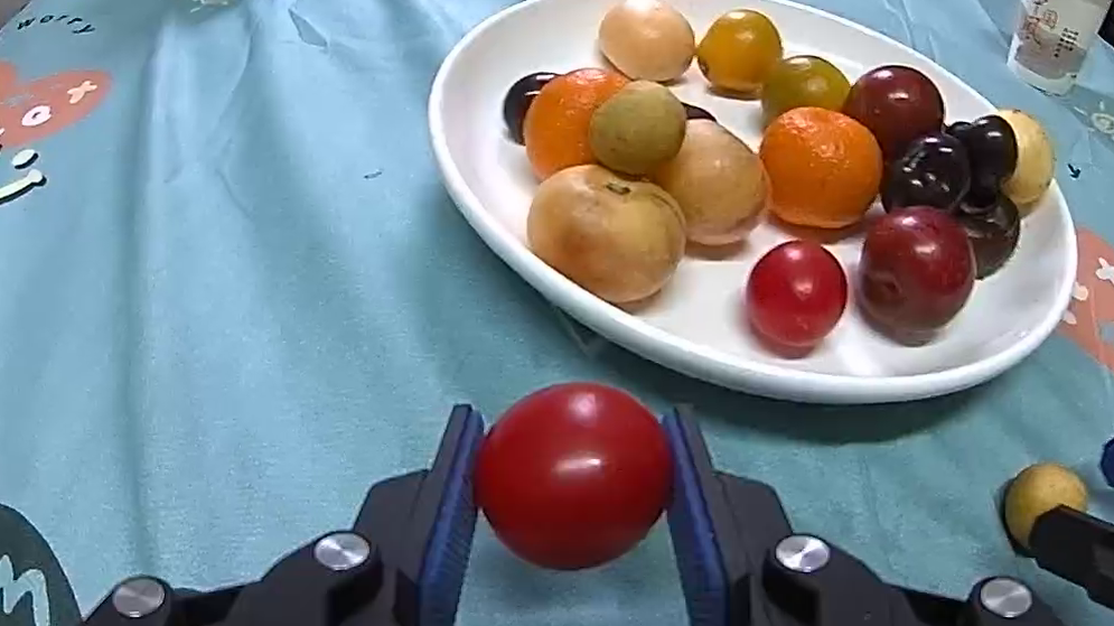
Operator: Between the paper cup at (1063, 13) and the red tomato at (571, 474), which is nearer the lens?
Robot: The red tomato.
Operator: How wide do my fingers need to spread to hold the red tomato at (571, 474)?
Robot: Approximately 0.03 metres.
Operator: Looking at this photo, what's the depth of the white plate at (709, 297)?
Robot: Approximately 0.21 metres.
